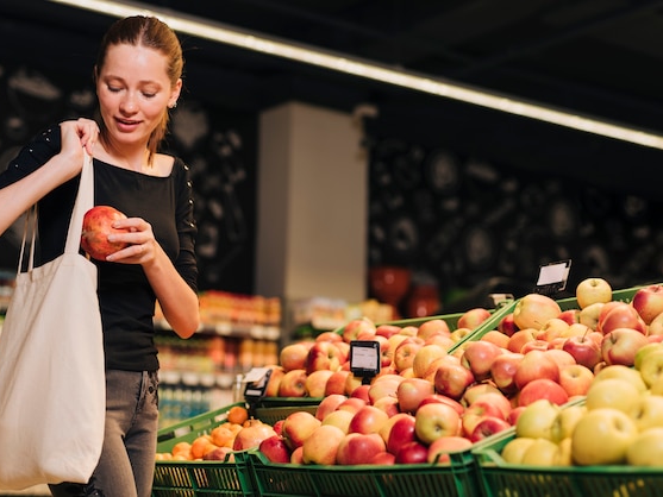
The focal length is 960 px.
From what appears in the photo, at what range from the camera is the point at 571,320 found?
8.76 feet

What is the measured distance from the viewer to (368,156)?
9.14 meters

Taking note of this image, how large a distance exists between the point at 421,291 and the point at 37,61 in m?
3.99

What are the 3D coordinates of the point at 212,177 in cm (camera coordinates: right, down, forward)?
(-106, -63, 851)

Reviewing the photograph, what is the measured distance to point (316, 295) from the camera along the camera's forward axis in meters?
8.37

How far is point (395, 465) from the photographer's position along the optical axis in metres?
1.86

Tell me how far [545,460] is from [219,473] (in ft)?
3.04

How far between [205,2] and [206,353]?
9.21ft

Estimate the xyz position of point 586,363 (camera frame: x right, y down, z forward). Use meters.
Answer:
(0.60, 0.27, 2.27)

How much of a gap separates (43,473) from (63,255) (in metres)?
0.44

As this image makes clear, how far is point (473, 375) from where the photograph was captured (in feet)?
7.64

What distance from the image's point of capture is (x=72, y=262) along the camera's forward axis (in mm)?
1981

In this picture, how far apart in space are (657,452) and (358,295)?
7.11m

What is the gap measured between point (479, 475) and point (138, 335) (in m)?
0.85

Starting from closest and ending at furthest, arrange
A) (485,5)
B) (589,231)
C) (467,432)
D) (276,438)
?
(467,432)
(276,438)
(485,5)
(589,231)

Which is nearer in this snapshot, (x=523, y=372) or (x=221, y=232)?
(x=523, y=372)

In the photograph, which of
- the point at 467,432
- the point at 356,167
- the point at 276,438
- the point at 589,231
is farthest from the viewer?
the point at 589,231

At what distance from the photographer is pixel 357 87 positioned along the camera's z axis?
897cm

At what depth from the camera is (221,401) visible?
754cm

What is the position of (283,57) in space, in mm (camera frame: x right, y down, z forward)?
(-313, -1256, 6306)

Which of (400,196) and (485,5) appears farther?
(400,196)

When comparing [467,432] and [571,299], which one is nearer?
[467,432]

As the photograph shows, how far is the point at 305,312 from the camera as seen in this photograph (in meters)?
7.87
